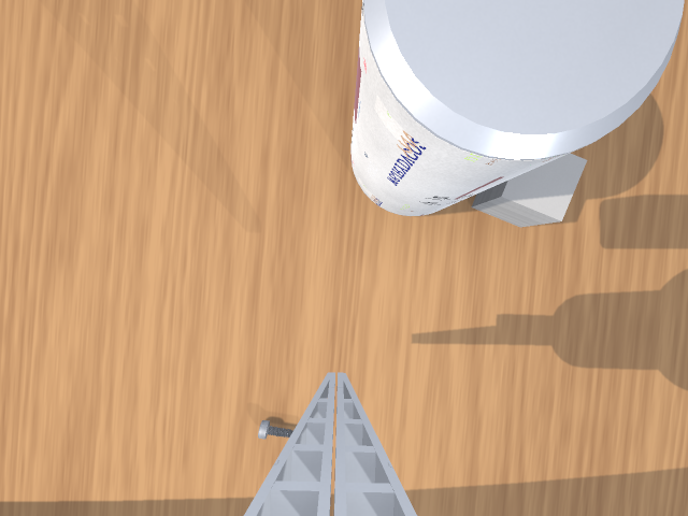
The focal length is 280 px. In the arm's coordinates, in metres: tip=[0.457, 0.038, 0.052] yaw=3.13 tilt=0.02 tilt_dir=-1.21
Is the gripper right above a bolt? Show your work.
Bolt: at (272, 430)
Where the gripper would land: (338, 343)
Offset right in the image ~ -0.037 m
Offset up in the image ~ -0.051 m
Image right, in the arm's axes = (cos(yaw), sin(yaw)) = (cos(3.13), sin(3.13)) = (-1.000, 0.012)
Image up, in the arm's axes = (-sin(yaw), cos(yaw)) = (-0.012, -1.000)
Move = offset right * image right + offset up * image up = -0.037 * (-1.000, 0.012) + (-0.051) * (-0.012, -1.000) = (0.038, 0.051) m
Target = tip + move = (0.457, 0.038) + (0.038, 0.051) = (0.495, 0.089) m
Distance to move = sqrt(0.038**2 + 0.051**2) = 0.064 m
Lined up (within 0.02 m)? 0.064 >= 0.02, so no
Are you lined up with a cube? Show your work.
Cube: at (534, 194)
Where the gripper would land: (338, 343)
Offset right in the image ~ 0.095 m
Offset up in the image ~ 0.088 m
Image right, in the arm's axes = (cos(yaw), sin(yaw)) = (cos(3.13), sin(3.13)) = (-1.000, 0.012)
Image up, in the arm's axes = (-sin(yaw), cos(yaw)) = (-0.012, -1.000)
Move = offset right * image right + offset up * image up = 0.095 * (-1.000, 0.012) + 0.088 * (-0.012, -1.000) = (-0.096, -0.087) m
Target = tip + move = (0.457, 0.038) + (-0.096, -0.087) = (0.361, -0.049) m
Distance to move = sqrt((-0.096)**2 + (-0.087)**2) = 0.130 m
Lined up (within 0.02 m)? 0.130 >= 0.02, so no
